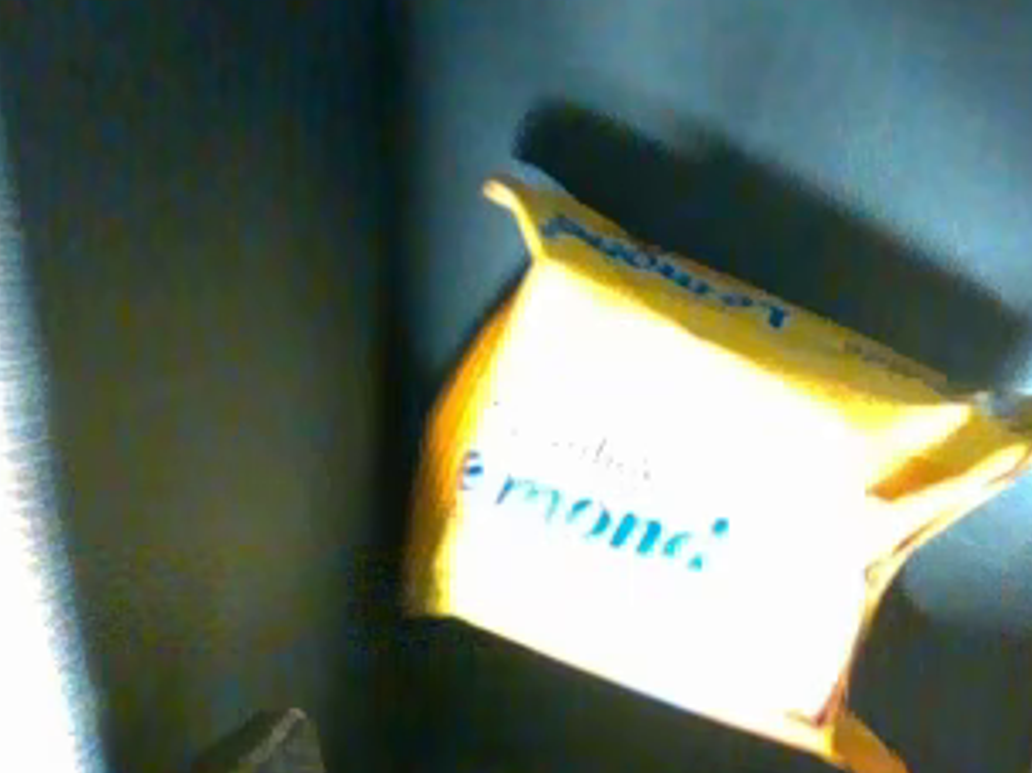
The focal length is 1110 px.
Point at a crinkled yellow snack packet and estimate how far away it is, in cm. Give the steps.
Pixel: (699, 461)
Edges: (627, 682), (780, 299)
Size in the image = √((780 − 627)² + (682 − 299)²) = 412 px
Real size ≈ 4.9 cm
Depth = focal length × real size / size in the image = 1110 × 4.9 / 412 = 13.2 cm
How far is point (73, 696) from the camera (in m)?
0.085
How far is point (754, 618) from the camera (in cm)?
12.5
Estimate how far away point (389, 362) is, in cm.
14.8
